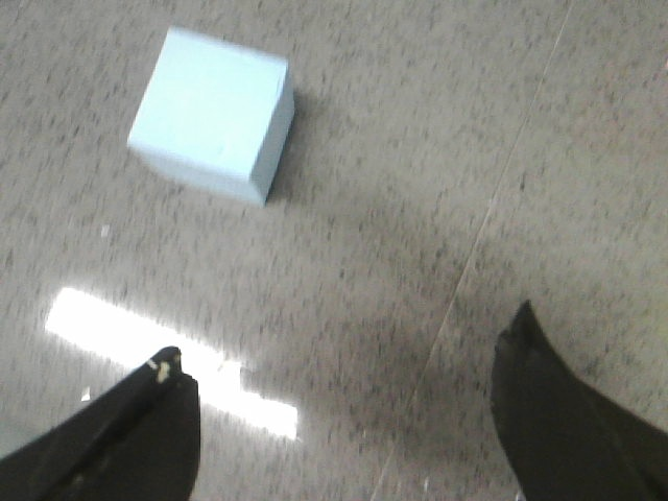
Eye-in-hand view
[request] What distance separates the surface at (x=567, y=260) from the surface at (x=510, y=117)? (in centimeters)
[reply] Approximately 8.9 cm.
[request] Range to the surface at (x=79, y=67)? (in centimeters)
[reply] Approximately 30.0 cm.
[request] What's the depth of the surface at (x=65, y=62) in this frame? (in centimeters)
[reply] Approximately 30.0 cm.
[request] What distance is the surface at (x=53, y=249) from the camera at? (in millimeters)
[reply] Approximately 283 mm.
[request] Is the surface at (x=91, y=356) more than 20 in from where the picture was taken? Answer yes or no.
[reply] No.
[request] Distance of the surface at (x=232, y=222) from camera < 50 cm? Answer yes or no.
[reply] Yes.
